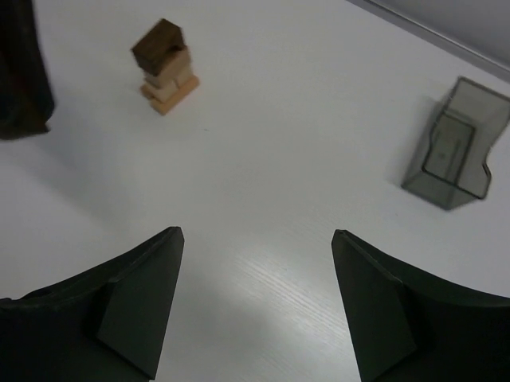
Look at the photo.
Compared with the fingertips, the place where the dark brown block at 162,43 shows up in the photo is higher.
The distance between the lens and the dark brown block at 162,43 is 361 mm.
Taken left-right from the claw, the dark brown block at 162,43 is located 109 mm left.
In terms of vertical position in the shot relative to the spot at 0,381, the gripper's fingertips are further up.
